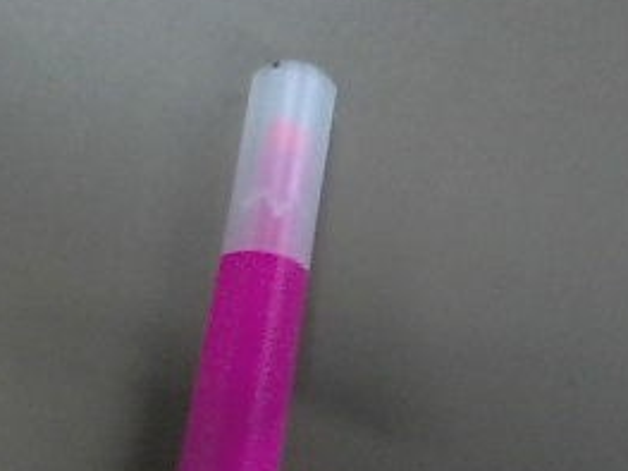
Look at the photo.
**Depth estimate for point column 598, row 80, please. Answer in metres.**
I'd say 0.218 m.

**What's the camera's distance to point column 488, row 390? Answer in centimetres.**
The camera is 19.6 cm from point column 488, row 390.

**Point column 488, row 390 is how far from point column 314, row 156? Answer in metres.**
Approximately 0.051 m.

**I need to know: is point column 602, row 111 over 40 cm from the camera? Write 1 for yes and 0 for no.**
0

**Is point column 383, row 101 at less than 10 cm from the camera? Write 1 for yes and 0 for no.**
0

